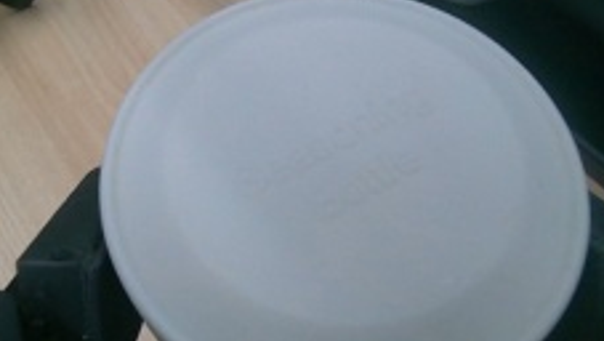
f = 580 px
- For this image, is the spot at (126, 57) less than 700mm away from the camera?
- yes
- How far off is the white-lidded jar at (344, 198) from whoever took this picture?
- around 74mm
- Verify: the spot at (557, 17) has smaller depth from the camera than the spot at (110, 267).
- no
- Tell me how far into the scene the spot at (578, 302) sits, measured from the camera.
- around 79mm
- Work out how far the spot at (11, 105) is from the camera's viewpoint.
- around 264mm
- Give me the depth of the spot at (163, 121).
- around 78mm
